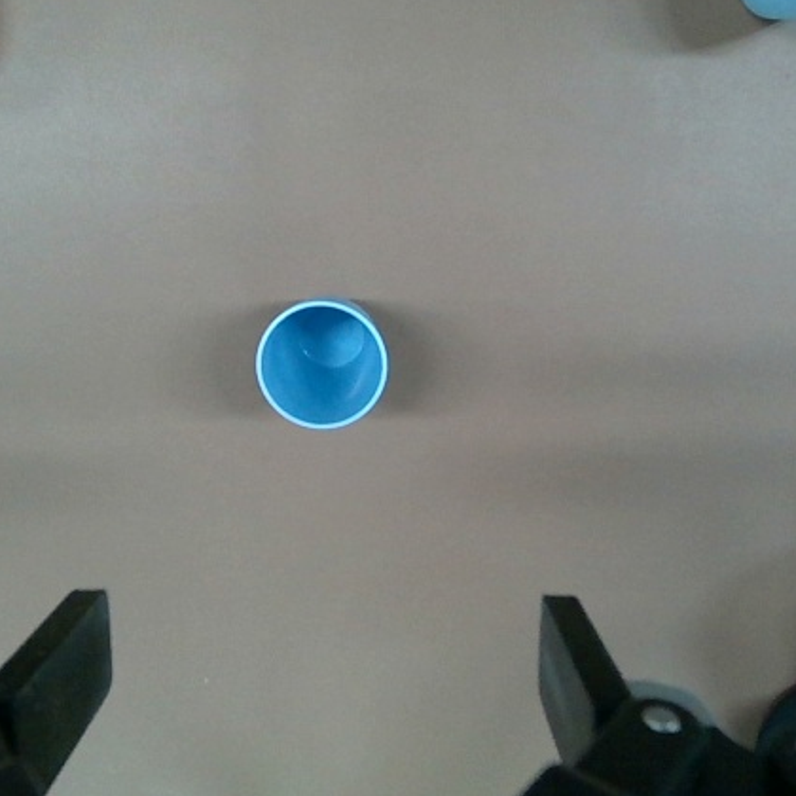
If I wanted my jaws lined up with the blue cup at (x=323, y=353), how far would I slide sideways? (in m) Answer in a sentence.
To be in line with the blue cup at (x=323, y=353), the fingertips should slide 0.028 metres left.

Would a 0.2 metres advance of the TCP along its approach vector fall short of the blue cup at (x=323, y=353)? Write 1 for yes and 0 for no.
1

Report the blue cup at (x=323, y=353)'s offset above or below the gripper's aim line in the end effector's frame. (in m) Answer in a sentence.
In the tool frame, the up-or-down offset from the tool line to the blue cup at (x=323, y=353) is 0.010 metres up.

